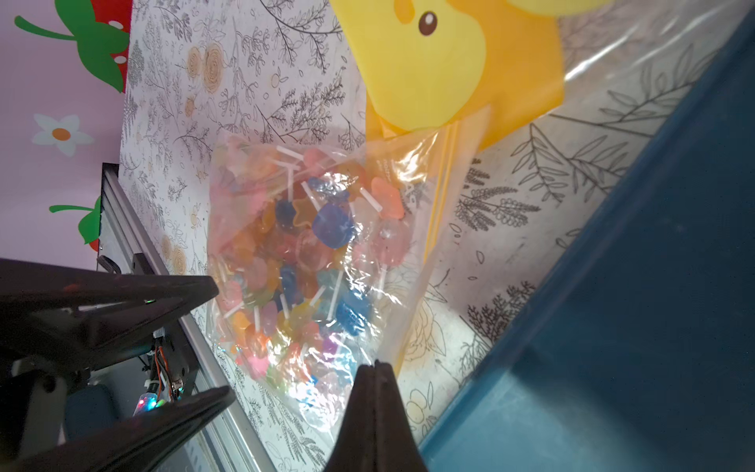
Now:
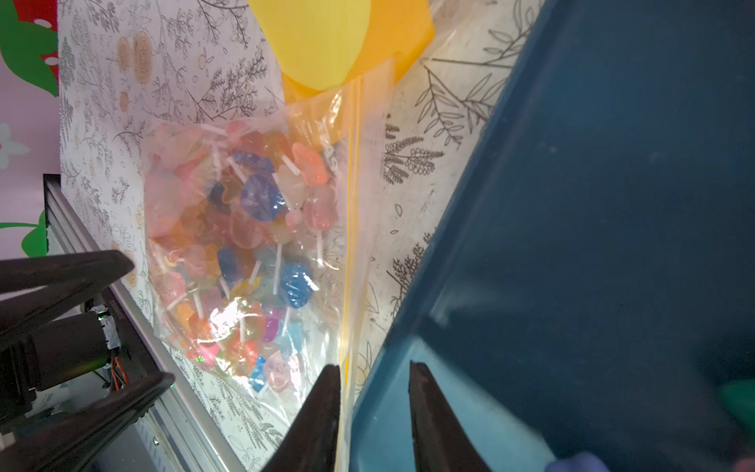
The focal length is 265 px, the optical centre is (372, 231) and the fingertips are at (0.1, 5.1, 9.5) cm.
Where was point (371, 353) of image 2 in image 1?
[433, 393]
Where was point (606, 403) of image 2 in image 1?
out of view
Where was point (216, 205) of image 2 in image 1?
[284, 225]
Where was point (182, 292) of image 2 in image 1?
[240, 301]
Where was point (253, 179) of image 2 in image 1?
[327, 207]
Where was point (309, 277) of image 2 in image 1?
[375, 310]
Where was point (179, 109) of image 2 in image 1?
[245, 122]
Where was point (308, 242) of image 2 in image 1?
[374, 272]
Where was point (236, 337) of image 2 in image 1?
[291, 354]
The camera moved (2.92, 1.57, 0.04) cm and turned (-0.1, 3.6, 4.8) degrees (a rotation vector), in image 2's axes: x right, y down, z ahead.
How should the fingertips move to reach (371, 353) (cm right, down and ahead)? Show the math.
Match in image 1: (433, 393)
Lens distortion: small
Without the rotation = (433, 393) rotated by (0.1, -3.6, -4.8) degrees = (429, 385)
Shift in x = 429 − 371 = 58 px
Pixels from centre = 429 − 372 = 57 px
Depth = (focal length × move right − pixels from centre × move ahead) ÷ shift = (265 × 2.92 − 57 × 0.04) ÷ 58 = (773.8 − 2.28) ÷ 58 = 771.52 ÷ 58 = 13.3 cm
Right of the camera ≈ -0.1 cm
Down from the camera ≈ 5.7 cm
Offset = (right, down, depth) − fingertips = (-0.1, 5.7, 13.3) − (0.1, 5.1, 9.5) = (-0.2, 0.6, 3.8) cm
Is that point where the fingertips would close? no
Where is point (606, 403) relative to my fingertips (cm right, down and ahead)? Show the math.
Match in image 1: out of view, so can't triangulate
Depth ≈ 8.5 cm
Right of the camera ≈ 7.5 cm
Down from the camera ≈ 5.2 cm
Offset = (right, down, depth) − fingertips = (7.5, 5.2, 8.5) − (0.1, 5.1, 9.5) = (7.4, 0.1, -1.0) cm
Is that point where the fingertips would close? no
